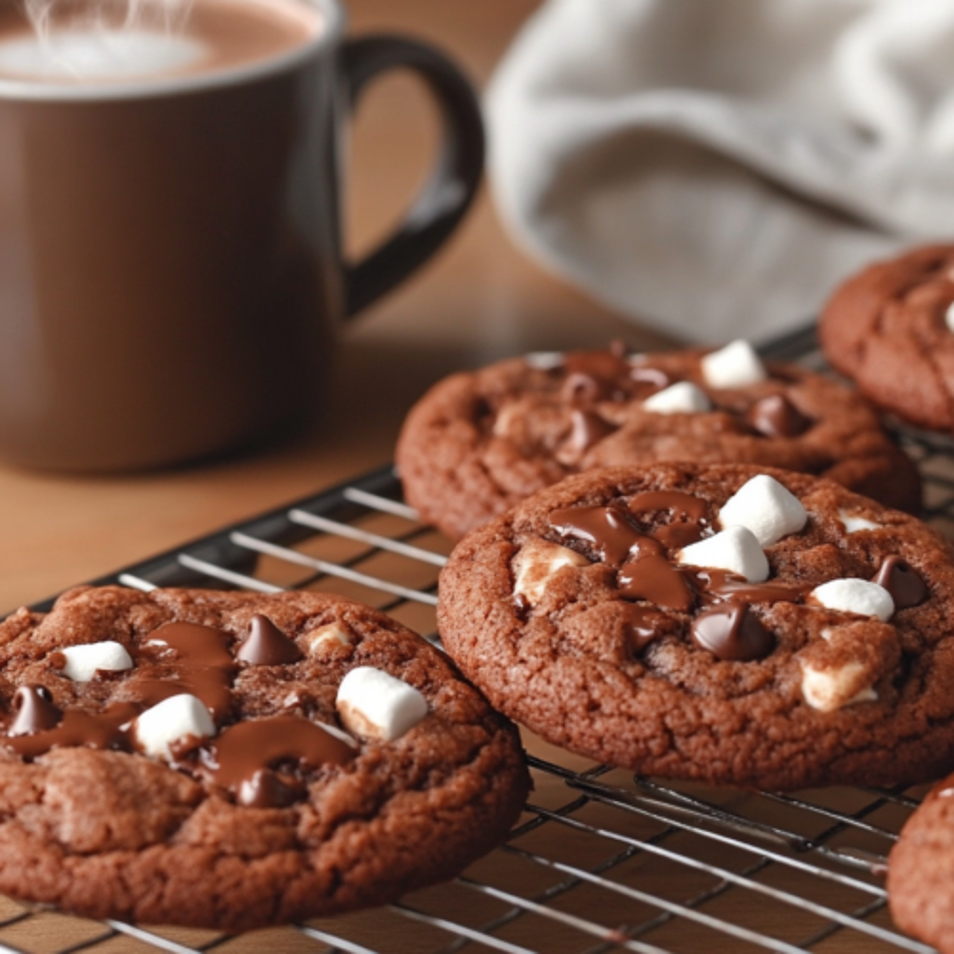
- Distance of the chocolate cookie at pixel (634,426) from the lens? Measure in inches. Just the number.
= 16.3
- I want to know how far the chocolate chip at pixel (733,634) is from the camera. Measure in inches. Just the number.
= 13.4
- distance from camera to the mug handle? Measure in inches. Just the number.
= 20.2
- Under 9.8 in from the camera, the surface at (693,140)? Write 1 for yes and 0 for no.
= 0
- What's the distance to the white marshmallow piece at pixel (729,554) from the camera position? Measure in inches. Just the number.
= 14.0
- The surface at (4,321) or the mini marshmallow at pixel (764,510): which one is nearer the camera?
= mini marshmallow at pixel (764,510)
